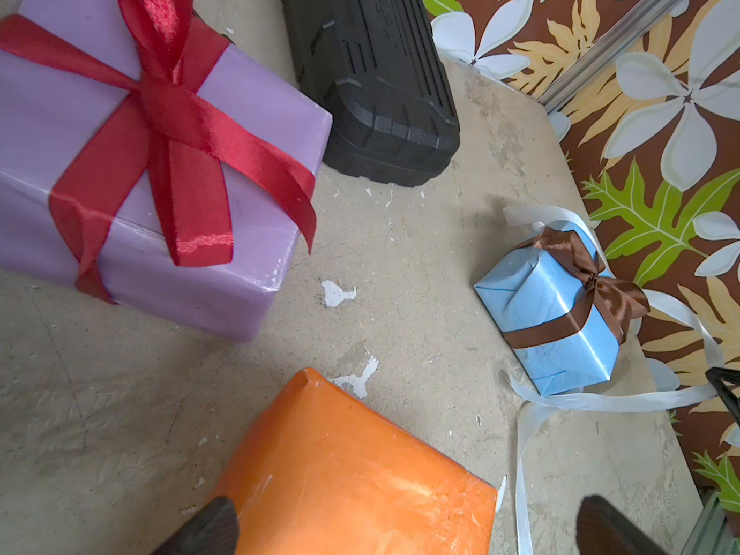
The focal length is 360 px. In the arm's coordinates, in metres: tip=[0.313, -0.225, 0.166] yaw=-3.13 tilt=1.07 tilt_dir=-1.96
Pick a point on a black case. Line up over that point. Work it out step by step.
Black case: at (367, 64)
Where the gripper would land: (307, 516)
Offset right in the image: about 0.009 m
Offset up in the image: about 0.303 m
Image right, in the arm's axes = (cos(yaw), sin(yaw)) = (cos(-3.13), sin(-3.13)) = (-1.000, -0.012)
Image up, in the arm's axes = (-sin(yaw), cos(yaw)) = (0.012, -1.000)
Move = offset right * image right + offset up * image up = 0.009 * (-1.000, -0.012) + 0.303 * (0.012, -1.000) = (-0.005, -0.303) m
Target = tip + move = (0.313, -0.225) + (-0.005, -0.303) = (0.308, -0.528) m
Distance to move = sqrt((-0.005)^2 + (-0.303)^2) = 0.303 m
Lined up already (within 0.02 m)? 0.303 >= 0.02, so no
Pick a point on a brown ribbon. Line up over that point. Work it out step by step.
Brown ribbon: at (617, 296)
Where the gripper would land: (307, 516)
Offset right in the image: about 0.296 m
Offset up in the image: about 0.186 m
Image right, in the arm's axes = (cos(yaw), sin(yaw)) = (cos(-3.13), sin(-3.13)) = (-1.000, -0.012)
Image up, in the arm's axes = (-sin(yaw), cos(yaw)) = (0.012, -1.000)
Move = offset right * image right + offset up * image up = 0.296 * (-1.000, -0.012) + 0.186 * (0.012, -1.000) = (-0.294, -0.190) m
Target = tip + move = (0.313, -0.225) + (-0.294, -0.190) = (0.019, -0.415) m
Distance to move = sqrt((-0.294)^2 + (-0.190)^2) = 0.350 m
Lined up already (within 0.02 m)? 0.350 >= 0.02, so no
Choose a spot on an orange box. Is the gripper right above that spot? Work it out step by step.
Orange box: at (367, 519)
Where the gripper would land: (307, 516)
Offset right in the image: about 0.028 m
Offset up in the image: about -0.001 m
Image right, in the arm's axes = (cos(yaw), sin(yaw)) = (cos(-3.13), sin(-3.13)) = (-1.000, -0.012)
Image up, in the arm's axes = (-sin(yaw), cos(yaw)) = (0.012, -1.000)
Move = offset right * image right + offset up * image up = 0.028 * (-1.000, -0.012) + (-0.001) * (0.012, -1.000) = (-0.028, 0.001) m
Target = tip + move = (0.313, -0.225) + (-0.028, 0.001) = (0.285, -0.224) m
Distance to move = sqrt((-0.028)^2 + 0.001^2) = 0.028 m
Lined up (within 0.02 m)? 0.028 >= 0.02, so no
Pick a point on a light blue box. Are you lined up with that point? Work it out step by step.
Light blue box: at (528, 292)
Where the gripper would land: (307, 516)
Offset right in the image: about 0.194 m
Offset up in the image: about 0.172 m
Image right, in the arm's axes = (cos(yaw), sin(yaw)) = (cos(-3.13), sin(-3.13)) = (-1.000, -0.012)
Image up, in the arm's axes = (-sin(yaw), cos(yaw)) = (0.012, -1.000)
Move = offset right * image right + offset up * image up = 0.194 * (-1.000, -0.012) + 0.172 * (0.012, -1.000) = (-0.192, -0.174) m
Target = tip + move = (0.313, -0.225) + (-0.192, -0.174) = (0.121, -0.399) m
Distance to move = sqrt((-0.192)^2 + (-0.174)^2) = 0.259 m
Lined up (within 0.02 m)? 0.259 >= 0.02, so no
